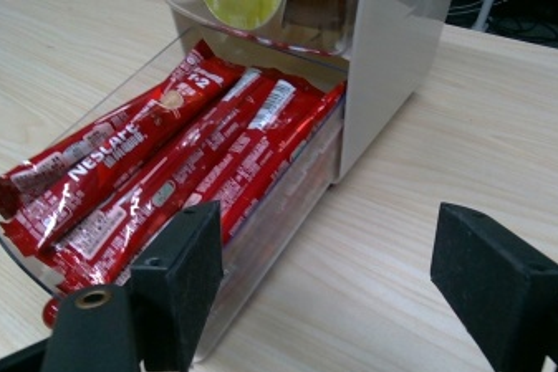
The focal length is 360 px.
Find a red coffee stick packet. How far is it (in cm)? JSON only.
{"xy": [45, 219], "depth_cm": 16.0}
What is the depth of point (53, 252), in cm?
16.0
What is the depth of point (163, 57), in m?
0.220
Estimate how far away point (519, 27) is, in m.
1.818
